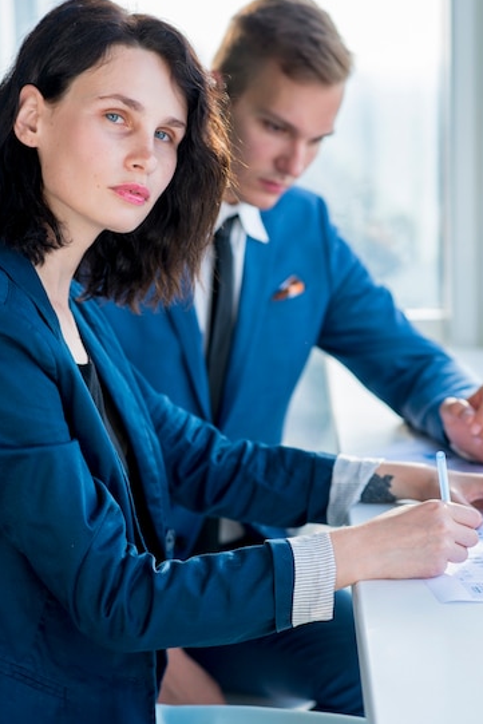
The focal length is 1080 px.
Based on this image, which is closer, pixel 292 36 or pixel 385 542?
pixel 385 542

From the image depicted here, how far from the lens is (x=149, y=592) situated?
1.00 metres

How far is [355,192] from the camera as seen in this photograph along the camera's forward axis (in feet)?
9.04

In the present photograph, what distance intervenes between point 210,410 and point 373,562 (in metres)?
0.85

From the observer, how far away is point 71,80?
1183mm

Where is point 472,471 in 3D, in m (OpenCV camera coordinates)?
(0.31, 0.15, 1.47)

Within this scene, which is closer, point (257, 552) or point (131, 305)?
point (257, 552)

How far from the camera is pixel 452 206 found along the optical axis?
262 cm

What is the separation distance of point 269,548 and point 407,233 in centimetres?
184

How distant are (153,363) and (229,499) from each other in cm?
39

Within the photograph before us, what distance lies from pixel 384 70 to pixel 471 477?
159 centimetres

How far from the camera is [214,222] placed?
147cm

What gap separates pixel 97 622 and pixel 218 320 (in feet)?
3.04

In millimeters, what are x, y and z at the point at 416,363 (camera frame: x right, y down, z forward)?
(297, 2, 1837)

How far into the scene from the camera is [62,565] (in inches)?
39.3

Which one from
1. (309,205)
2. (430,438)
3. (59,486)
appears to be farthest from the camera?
(309,205)

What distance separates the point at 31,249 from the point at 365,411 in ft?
3.18

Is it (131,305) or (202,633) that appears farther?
(131,305)

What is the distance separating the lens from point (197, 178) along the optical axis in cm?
138

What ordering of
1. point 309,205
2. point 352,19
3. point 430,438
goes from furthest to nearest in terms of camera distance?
point 352,19 > point 309,205 > point 430,438

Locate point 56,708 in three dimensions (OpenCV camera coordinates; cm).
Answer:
(-18, 35, 108)

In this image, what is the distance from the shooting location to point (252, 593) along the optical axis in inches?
39.5

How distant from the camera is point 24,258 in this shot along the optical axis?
3.75 ft
